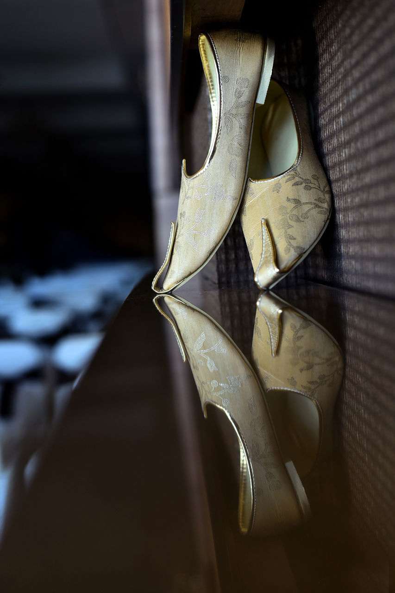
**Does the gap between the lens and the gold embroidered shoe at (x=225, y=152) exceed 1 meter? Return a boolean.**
False

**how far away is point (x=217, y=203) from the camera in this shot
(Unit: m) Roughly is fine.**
0.64 meters.

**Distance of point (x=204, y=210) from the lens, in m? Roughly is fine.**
0.64 meters.

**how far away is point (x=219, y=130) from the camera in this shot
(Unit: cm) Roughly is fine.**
62 centimeters.

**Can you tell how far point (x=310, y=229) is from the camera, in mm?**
616 millimeters.

